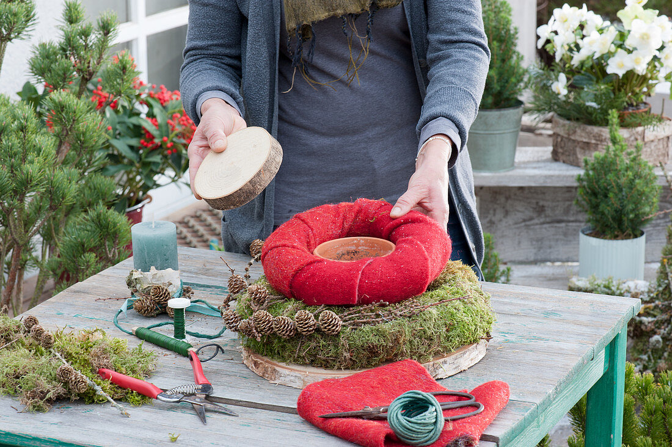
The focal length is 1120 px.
What depth does the camera see the moss clump on table at (385, 335) at?
around 4.4 feet
Give the 3D distance separating the scissors at (443, 406) and the red felt wreath at (361, 273).
around 0.7 feet
Camera-to-scissors at (443, 406) range?
around 4.1 feet
How much farther than the red felt wreath at (361, 273) is point (323, 60) from the camera?
around 1.2 feet
Range to the pruning shears?
around 4.3 feet
The wooden disc slice at (319, 374) is how far from the camera?
around 4.4 feet
